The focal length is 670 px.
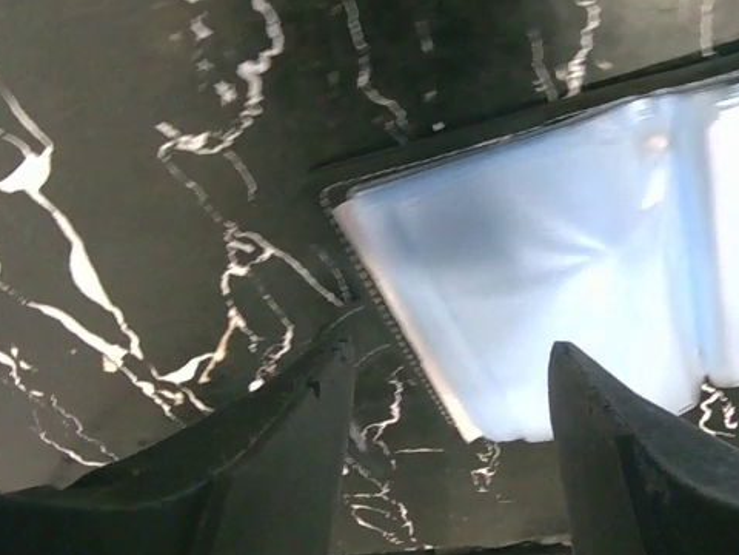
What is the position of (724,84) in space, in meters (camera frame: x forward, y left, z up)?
(0.124, -0.071, 0.039)

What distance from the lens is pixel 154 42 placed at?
0.140m

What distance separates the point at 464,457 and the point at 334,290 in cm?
8.9

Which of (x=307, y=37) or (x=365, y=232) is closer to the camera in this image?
(x=307, y=37)

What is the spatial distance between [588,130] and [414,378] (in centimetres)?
10.0

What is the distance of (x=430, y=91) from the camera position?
0.460ft

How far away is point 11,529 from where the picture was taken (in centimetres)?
4.4

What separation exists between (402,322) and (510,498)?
113mm

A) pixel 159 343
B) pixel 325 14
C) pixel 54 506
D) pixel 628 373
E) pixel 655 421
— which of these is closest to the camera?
pixel 54 506

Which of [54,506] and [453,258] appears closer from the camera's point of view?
[54,506]

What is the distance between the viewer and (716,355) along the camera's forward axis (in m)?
0.169

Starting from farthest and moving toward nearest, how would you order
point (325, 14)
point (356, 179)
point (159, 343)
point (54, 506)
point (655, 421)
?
point (159, 343) > point (356, 179) > point (325, 14) > point (655, 421) > point (54, 506)

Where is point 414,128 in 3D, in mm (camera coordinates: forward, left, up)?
(147, -10, 33)

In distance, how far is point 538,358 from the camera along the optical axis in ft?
0.586

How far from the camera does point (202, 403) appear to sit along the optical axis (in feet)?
0.736

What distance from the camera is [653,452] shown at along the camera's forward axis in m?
0.080

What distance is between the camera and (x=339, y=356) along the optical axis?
139 millimetres

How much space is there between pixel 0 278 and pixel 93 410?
0.195 feet

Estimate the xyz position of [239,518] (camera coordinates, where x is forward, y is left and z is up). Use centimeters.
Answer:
(7.5, 1.4, -2.6)

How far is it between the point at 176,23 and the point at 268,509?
0.320 ft

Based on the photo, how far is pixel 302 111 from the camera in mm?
147

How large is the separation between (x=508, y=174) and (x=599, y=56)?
0.031m

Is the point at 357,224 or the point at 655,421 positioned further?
the point at 357,224
